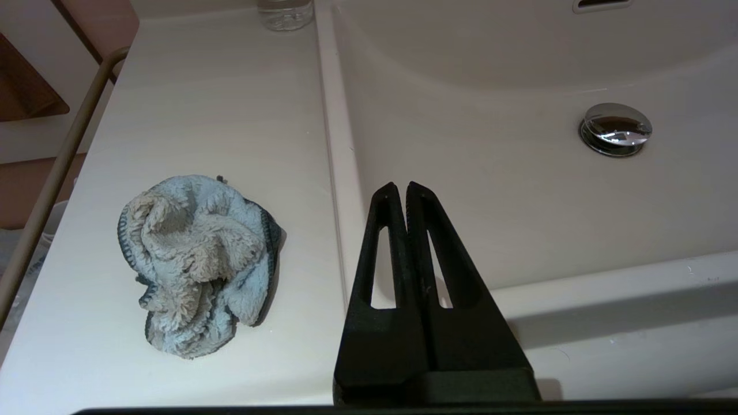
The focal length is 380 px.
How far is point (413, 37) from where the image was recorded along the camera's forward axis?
0.395 meters

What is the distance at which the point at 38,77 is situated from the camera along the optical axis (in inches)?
22.08

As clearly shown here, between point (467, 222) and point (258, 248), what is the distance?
0.579ft

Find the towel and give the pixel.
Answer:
(196,262)

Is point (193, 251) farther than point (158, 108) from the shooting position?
No

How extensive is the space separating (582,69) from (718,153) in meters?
0.155

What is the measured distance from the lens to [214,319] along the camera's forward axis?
228mm

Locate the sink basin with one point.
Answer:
[519, 173]

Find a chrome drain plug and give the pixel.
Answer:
(615,127)

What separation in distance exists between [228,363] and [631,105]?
46.4 centimetres

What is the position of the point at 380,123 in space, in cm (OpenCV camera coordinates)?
(1.1, -8.8, 36.7)

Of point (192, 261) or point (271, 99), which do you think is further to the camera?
point (271, 99)

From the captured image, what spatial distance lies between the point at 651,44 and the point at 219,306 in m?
0.508

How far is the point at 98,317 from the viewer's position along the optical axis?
24.9 centimetres

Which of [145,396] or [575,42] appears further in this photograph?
[575,42]

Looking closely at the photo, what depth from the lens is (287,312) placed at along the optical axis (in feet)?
0.811

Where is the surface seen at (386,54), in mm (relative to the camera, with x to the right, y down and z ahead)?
(19, -173, 406)

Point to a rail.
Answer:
(52,178)

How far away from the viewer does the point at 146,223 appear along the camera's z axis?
216 mm

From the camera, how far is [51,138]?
25.93 inches

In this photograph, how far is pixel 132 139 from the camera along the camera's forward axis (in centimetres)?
35.9

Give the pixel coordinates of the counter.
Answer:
(190, 104)
